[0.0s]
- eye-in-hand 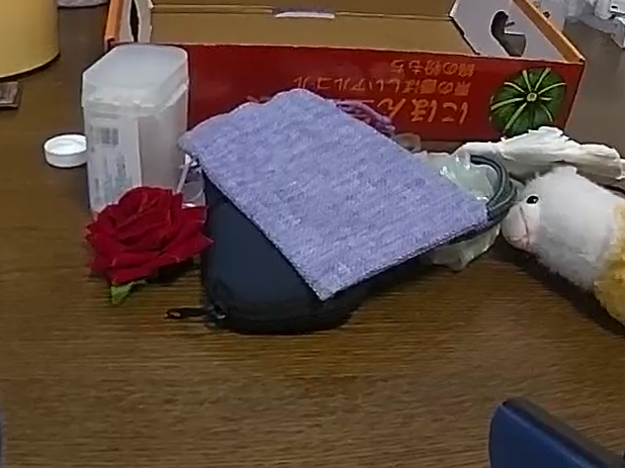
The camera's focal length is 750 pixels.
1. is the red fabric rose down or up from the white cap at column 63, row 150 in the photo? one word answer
down
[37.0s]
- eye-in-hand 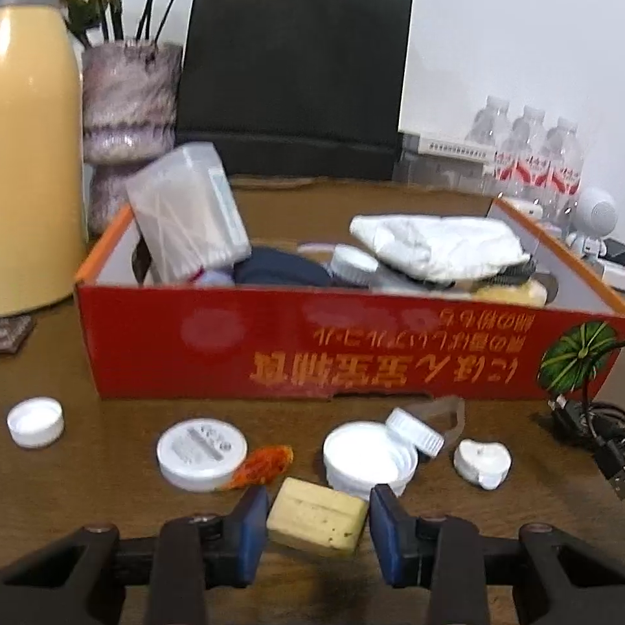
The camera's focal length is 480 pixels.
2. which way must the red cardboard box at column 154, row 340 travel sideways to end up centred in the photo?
right
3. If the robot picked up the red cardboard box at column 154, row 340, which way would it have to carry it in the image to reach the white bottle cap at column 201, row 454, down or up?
down
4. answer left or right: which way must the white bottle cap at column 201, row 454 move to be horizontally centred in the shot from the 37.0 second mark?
right
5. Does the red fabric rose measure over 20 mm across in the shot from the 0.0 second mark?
yes
